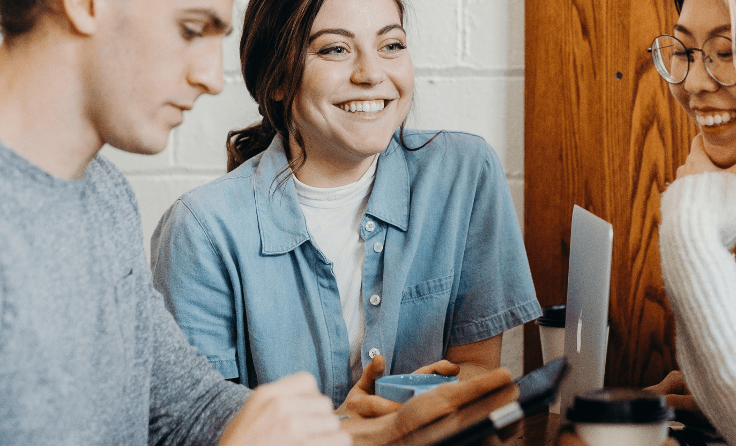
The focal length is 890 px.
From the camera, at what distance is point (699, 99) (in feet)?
4.18

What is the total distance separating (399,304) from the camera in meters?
1.44

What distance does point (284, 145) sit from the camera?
1.52 metres

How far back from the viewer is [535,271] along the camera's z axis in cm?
166

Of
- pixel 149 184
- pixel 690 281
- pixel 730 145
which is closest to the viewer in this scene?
pixel 690 281

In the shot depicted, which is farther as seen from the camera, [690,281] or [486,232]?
[486,232]

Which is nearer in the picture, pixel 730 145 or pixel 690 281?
pixel 690 281

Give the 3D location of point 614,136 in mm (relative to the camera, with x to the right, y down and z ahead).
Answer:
(452, -158, 1600)

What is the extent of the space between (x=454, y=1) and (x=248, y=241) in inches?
23.9

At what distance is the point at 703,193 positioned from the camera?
1162 mm

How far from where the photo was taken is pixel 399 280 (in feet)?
4.74

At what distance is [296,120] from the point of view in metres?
1.49

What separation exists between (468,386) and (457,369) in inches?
12.0

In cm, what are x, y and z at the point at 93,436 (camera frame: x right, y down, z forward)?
(-26, 20, 89)

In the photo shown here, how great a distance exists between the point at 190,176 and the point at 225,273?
470 millimetres

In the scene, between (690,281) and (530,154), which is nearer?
(690,281)

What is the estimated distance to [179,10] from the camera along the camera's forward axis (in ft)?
2.73

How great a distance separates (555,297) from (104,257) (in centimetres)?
96

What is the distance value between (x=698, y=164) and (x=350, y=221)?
1.85 ft

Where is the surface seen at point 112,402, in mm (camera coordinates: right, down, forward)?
(-252, 178, 921)

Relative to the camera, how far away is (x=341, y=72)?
1421 millimetres

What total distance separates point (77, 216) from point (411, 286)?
0.69 m

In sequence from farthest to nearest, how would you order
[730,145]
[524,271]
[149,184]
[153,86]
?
1. [149,184]
2. [524,271]
3. [730,145]
4. [153,86]
